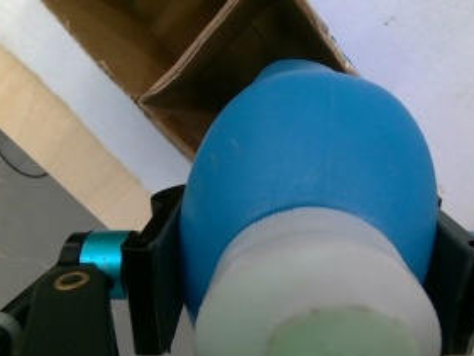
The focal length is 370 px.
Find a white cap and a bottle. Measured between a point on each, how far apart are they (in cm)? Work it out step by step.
White cap: at (317, 328), depth ≈ 5.1 cm
Bottle: at (273, 192), depth ≈ 7.7 cm
Difference in the image plane ≈ 2.0 cm
Depth difference = 7.7 - 5.1 = 2.6 cm
Straight-line distance = √(difference in the image plane² + depth difference²) = √(2.0² + 2.6²) = 3.3 cm
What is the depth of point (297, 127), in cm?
8.0
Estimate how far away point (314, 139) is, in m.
0.079
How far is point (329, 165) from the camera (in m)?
0.077
